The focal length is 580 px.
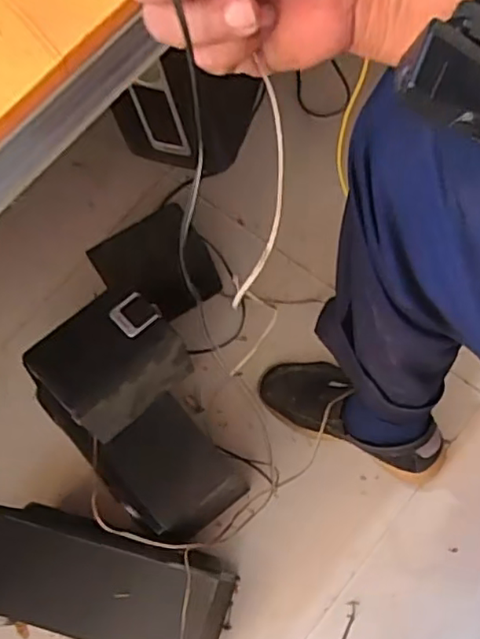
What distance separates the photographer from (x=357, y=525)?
745mm

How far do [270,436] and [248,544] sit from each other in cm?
15.3

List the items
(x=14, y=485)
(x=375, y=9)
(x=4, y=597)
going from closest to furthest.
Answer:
(x=375, y=9) → (x=4, y=597) → (x=14, y=485)

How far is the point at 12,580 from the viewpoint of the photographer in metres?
0.635

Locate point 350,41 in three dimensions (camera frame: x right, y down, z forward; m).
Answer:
(0.060, -0.133, 0.335)

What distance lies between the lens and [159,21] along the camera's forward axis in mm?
314

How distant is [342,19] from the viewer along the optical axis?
1.062 ft

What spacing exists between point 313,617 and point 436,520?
210 millimetres

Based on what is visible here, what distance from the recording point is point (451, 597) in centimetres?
66.3

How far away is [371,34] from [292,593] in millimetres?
632

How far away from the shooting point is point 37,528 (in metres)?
0.663

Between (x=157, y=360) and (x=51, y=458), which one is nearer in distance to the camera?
(x=157, y=360)

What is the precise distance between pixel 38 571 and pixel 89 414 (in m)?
0.191

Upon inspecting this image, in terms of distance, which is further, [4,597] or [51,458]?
[51,458]

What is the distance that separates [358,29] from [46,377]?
45.2 cm

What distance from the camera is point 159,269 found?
82.4cm

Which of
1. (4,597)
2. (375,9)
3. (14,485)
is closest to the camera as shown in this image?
(375,9)

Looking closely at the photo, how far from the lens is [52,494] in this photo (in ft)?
2.573

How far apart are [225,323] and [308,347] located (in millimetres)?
126

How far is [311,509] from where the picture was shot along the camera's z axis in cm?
76.1

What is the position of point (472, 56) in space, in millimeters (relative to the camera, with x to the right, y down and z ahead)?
(108, -114, 291)

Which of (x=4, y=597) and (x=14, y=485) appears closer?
(x=4, y=597)

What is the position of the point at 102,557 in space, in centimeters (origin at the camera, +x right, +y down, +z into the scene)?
(-15.4, 27.3, 64.2)
